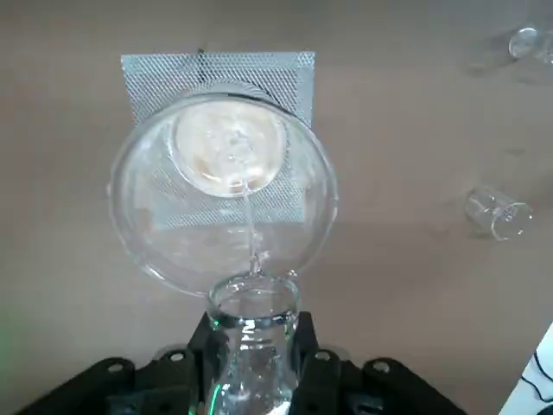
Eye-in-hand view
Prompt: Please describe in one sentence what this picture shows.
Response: A black gripper holds a clear glass vessel over a large round transparent object resting near a grey mesh square, with two small clear containers lying to the right on a brownish surface.

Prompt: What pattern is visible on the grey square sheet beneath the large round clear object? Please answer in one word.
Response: Mesh

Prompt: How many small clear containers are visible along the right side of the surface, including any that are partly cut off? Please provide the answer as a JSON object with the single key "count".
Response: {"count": 2}

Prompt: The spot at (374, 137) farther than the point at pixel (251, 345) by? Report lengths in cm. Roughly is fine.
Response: About 26 centimeters.

